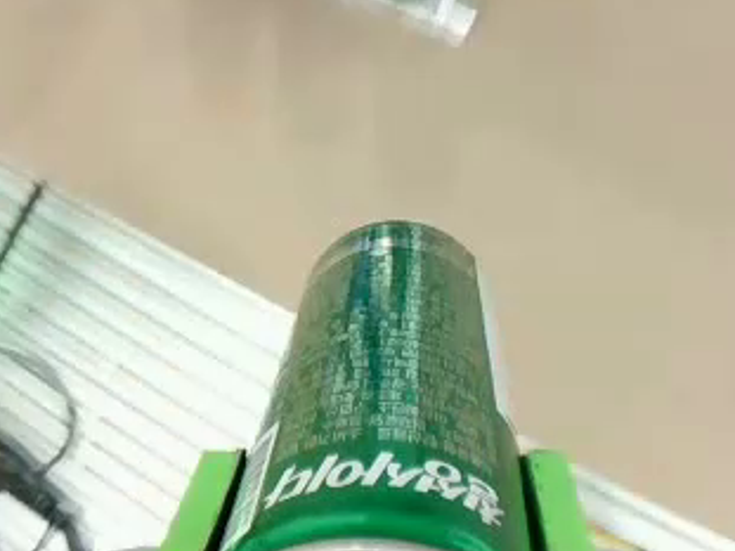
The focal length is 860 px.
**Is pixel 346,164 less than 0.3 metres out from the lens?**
No

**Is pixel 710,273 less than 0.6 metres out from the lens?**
Yes

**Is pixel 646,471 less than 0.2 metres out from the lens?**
No

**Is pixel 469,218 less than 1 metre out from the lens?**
Yes

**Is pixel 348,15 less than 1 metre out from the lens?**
Yes

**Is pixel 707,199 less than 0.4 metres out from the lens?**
No

